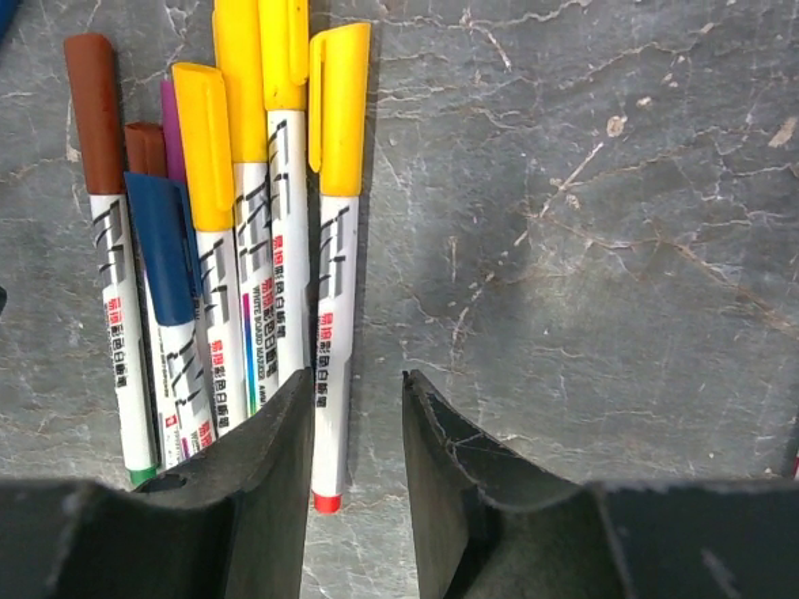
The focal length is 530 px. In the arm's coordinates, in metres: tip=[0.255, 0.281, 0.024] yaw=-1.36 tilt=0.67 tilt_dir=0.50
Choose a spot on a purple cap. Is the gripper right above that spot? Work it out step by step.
Purple cap: at (169, 101)
Going straight down, the gripper lands at: (367, 371)
Error right in the picture ≈ -0.051 m
Error up in the picture ≈ 0.076 m
Picture right, in the arm's axes = (cos(yaw), sin(yaw)) = (cos(-1.36), sin(-1.36)) = (0.209, -0.978)
Picture up, in the arm's axes = (-sin(yaw), cos(yaw)) = (0.978, 0.209)
Move = error right * picture right + error up * picture up = -0.051 * (0.209, -0.978) + 0.076 * (0.978, 0.209) = (0.064, 0.066) m
Goal = tip + move = (0.255, 0.281) + (0.064, 0.066) = (0.319, 0.347) m
Length of the move = sqrt(0.064^2 + 0.066^2) = 0.092 m
Lined up (within 0.02 m)? 0.092 >= 0.02, so no
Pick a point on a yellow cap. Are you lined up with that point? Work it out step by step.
Yellow cap: at (339, 50)
Going straight down, the gripper lands at: (367, 371)
Error right in the picture ≈ -0.004 m
Error up in the picture ≈ 0.086 m
Picture right, in the arm's axes = (cos(yaw), sin(yaw)) = (cos(-1.36), sin(-1.36)) = (0.209, -0.978)
Picture up, in the arm's axes = (-sin(yaw), cos(yaw)) = (0.978, 0.209)
Move = error right * picture right + error up * picture up = -0.004 * (0.209, -0.978) + 0.086 * (0.978, 0.209) = (0.083, 0.022) m
Goal = tip + move = (0.255, 0.281) + (0.083, 0.022) = (0.338, 0.303) m
Length of the move = sqrt(0.083^2 + 0.022^2) = 0.086 m
Lined up (within 0.02 m)? 0.086 >= 0.02, so no
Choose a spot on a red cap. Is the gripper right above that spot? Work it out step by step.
Red cap: at (326, 503)
Going straight down, the gripper lands at: (367, 371)
Error right in the picture ≈ -0.012 m
Error up in the picture ≈ -0.043 m
Picture right, in the arm's axes = (cos(yaw), sin(yaw)) = (cos(-1.36), sin(-1.36)) = (0.209, -0.978)
Picture up, in the arm's axes = (-sin(yaw), cos(yaw)) = (0.978, 0.209)
Move = error right * picture right + error up * picture up = -0.012 * (0.209, -0.978) + (-0.043) * (0.978, 0.209) = (-0.045, 0.003) m
Goal = tip + move = (0.255, 0.281) + (-0.045, 0.003) = (0.210, 0.284) m
Length of the move = sqrt((-0.045)^2 + 0.003^2) = 0.045 m
Lined up (within 0.02 m)? 0.045 >= 0.02, so no
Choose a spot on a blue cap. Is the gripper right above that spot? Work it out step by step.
Blue cap: at (161, 203)
Going straight down, the gripper lands at: (367, 371)
Error right in the picture ≈ -0.051 m
Error up in the picture ≈ 0.051 m
Picture right, in the arm's axes = (cos(yaw), sin(yaw)) = (cos(-1.36), sin(-1.36)) = (0.209, -0.978)
Picture up, in the arm's axes = (-sin(yaw), cos(yaw)) = (0.978, 0.209)
Move = error right * picture right + error up * picture up = -0.051 * (0.209, -0.978) + 0.051 * (0.978, 0.209) = (0.039, 0.061) m
Goal = tip + move = (0.255, 0.281) + (0.039, 0.061) = (0.294, 0.342) m
Length of the move = sqrt(0.039^2 + 0.061^2) = 0.072 m
Lined up (within 0.02 m)? 0.072 >= 0.02, so no
